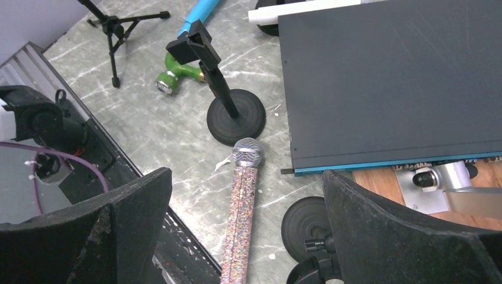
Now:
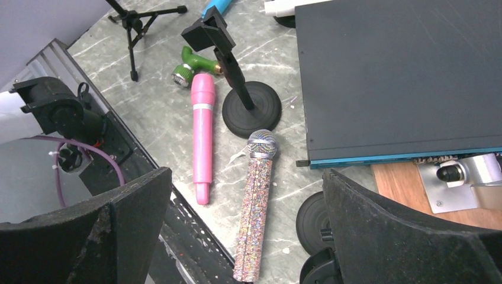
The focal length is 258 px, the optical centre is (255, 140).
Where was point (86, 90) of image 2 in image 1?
[64, 97]
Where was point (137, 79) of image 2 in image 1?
[118, 86]
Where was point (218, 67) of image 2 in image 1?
[202, 75]
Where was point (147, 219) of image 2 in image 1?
on the gripper
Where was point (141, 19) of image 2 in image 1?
[123, 24]
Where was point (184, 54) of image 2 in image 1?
[167, 60]
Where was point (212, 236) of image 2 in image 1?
[199, 245]
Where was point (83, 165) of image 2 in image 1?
[63, 174]
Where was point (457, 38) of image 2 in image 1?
[430, 50]
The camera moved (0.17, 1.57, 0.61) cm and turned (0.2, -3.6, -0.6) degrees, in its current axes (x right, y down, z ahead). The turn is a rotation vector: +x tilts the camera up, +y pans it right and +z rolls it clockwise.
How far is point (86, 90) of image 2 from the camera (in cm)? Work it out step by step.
In image 1: (64, 97)
Lens distortion: small
With the camera's turn undone = (64, 97) rotated by (-0.2, 3.6, 0.6) degrees = (89, 98)
Disparity in y = 98 - 90 = 8 px, too small to triangulate
Estimated depth ≈ 55.5 cm
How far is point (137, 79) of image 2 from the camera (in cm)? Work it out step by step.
In image 1: (118, 86)
Lens distortion: small
With the camera's turn undone = (118, 86) rotated by (-0.2, 3.6, 0.6) degrees = (139, 87)
Disparity in y = 87 - 79 = 8 px, too small to triangulate
Estimated depth ≈ 55.2 cm
